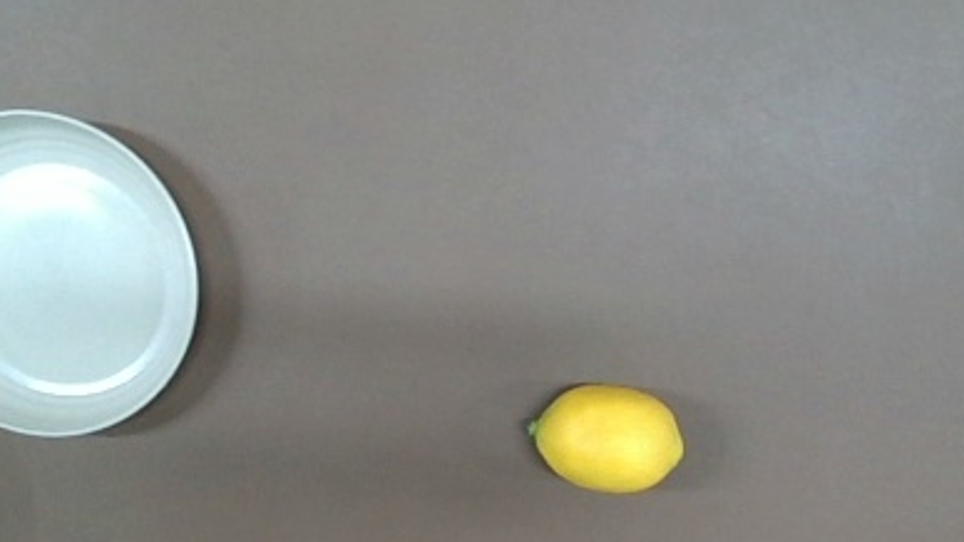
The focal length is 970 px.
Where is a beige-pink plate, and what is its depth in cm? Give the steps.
Location: (40, 272)
Edge pixels: (38, 113), (38, 436)
Apparent size = 436 − 113 = 323 px
Actual size ≈ 19.9 cm
Depth = focal length × actual size / apparent size = 970 × 19.9 / 323 = 59.8 cm
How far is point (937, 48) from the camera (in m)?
0.558
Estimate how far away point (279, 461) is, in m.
0.625
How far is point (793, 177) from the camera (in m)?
0.576
